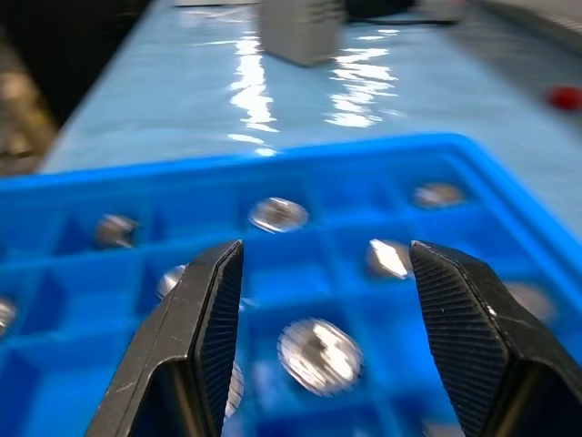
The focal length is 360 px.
Please tell me the depth of the spot at (472, 409) as seen from the camera. Answer in cm. Roughly is fine. around 7 cm
closer one? the spot at (68, 346) / the spot at (386, 175) the spot at (68, 346)
Does the camera see the spot at (469, 258) from a shorter distance than the spot at (325, 317)? yes
From where this photo was taken, how far away is the spot at (487, 334)? Answer in cm. Roughly is fine. around 7 cm
I want to know how far the spot at (355, 284) is from the camera. Answer in cm. Roughly is fine. around 20 cm
